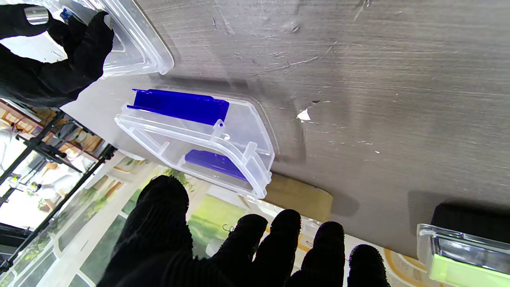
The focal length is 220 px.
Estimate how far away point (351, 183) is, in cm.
28.9
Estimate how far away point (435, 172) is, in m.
0.199
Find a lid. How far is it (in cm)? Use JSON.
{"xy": [202, 132], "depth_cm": 21.2}
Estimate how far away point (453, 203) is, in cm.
22.5
